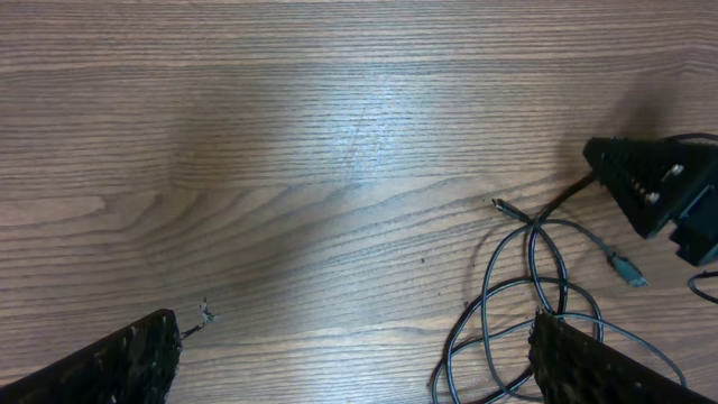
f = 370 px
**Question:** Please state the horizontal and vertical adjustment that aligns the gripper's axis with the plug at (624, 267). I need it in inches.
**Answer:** Right by 9.4 in / down by 4.9 in.

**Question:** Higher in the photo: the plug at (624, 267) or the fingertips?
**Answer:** The plug at (624, 267).

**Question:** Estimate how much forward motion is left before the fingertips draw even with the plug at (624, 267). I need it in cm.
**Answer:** 19.7 cm.

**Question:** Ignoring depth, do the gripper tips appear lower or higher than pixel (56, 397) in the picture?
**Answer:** Higher.

